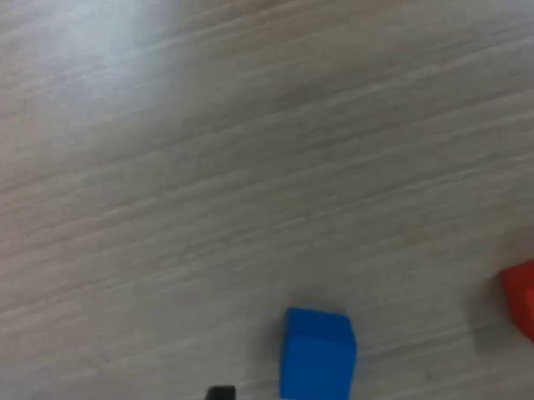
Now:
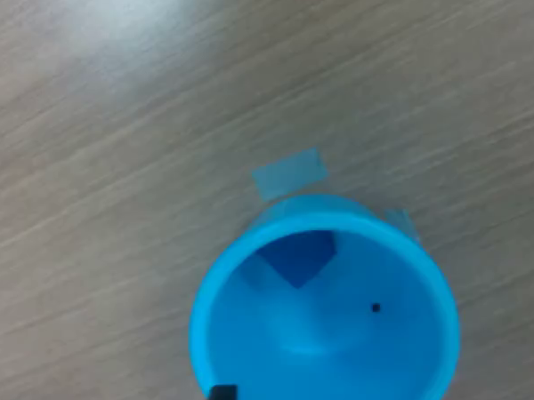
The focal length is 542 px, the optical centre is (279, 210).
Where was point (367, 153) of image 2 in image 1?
out of view
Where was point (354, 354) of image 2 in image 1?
out of view
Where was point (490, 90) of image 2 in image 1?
[167, 362]
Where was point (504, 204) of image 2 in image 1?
out of view
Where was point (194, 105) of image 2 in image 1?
out of view
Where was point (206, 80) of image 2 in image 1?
out of view
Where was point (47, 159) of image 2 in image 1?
out of view
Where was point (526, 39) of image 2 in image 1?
[205, 318]
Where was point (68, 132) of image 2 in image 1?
out of view
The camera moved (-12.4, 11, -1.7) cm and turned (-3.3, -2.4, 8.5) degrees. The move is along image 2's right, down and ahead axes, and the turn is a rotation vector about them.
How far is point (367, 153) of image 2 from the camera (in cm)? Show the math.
Match in image 1: out of view, so can't triangulate
Depth ≈ 25.7 cm
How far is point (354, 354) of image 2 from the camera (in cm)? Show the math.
Match in image 1: out of view, so can't triangulate
Depth ≈ 26.4 cm
